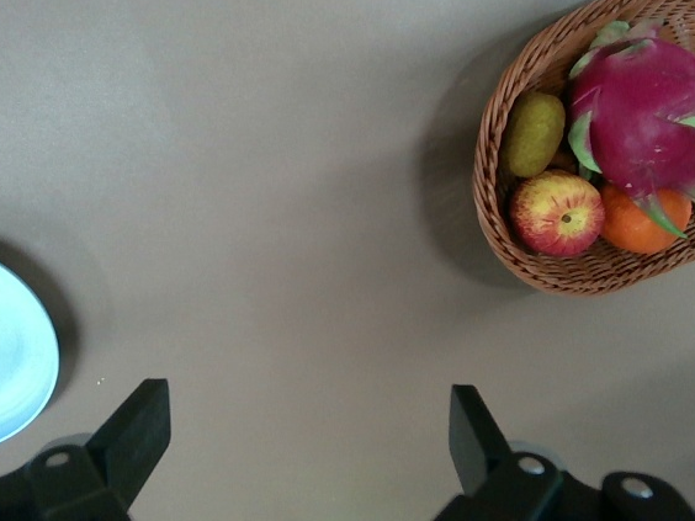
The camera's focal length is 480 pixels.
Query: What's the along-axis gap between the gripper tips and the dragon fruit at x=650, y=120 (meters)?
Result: 0.182 m.
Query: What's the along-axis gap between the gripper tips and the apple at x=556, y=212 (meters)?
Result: 0.217 m.
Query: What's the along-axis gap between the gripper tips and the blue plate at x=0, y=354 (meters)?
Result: 0.239 m.
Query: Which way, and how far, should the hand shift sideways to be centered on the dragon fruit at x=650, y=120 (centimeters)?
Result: Right: 22.9 cm.
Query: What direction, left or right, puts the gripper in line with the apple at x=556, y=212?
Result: Right.
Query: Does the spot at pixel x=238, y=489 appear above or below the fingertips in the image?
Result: Below.
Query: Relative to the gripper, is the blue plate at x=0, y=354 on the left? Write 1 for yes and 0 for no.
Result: 1
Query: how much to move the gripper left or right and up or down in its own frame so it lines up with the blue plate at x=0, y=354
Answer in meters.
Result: Left: 0.283 m, then down: 0.065 m.
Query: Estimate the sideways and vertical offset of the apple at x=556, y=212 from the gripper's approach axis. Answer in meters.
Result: Right: 0.180 m, then up: 0.058 m.
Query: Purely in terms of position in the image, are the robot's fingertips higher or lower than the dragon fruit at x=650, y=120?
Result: Lower.
